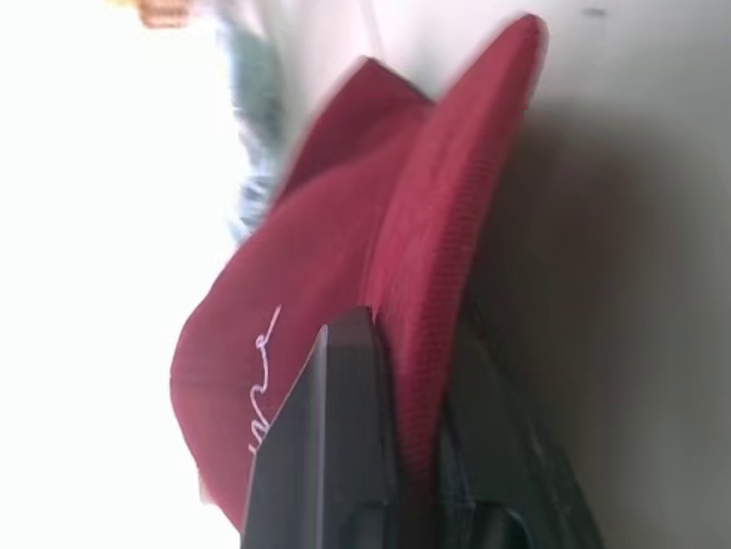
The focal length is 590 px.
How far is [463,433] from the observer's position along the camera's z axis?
0.205 feet

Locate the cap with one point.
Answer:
(349, 247)

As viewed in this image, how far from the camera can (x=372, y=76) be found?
0.585 ft

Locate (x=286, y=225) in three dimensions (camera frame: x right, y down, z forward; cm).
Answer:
(-2.4, -1.5, 17.5)

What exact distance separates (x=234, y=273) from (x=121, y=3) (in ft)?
2.04

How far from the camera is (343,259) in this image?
152 millimetres

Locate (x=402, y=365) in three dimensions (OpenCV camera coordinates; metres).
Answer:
(0.004, 0.010, 0.067)

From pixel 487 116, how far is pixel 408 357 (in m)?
0.03

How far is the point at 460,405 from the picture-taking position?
0.07 meters

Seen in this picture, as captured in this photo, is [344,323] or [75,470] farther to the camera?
[75,470]

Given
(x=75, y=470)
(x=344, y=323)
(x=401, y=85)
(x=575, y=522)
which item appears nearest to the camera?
(x=575, y=522)

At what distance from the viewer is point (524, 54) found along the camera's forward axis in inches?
2.87

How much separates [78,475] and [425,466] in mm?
689

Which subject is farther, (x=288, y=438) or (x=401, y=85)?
(x=401, y=85)

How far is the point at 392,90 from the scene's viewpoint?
0.18m

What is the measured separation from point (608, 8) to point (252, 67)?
32.8 cm

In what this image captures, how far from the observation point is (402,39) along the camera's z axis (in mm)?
201

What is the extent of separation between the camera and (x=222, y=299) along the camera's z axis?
18.5 cm
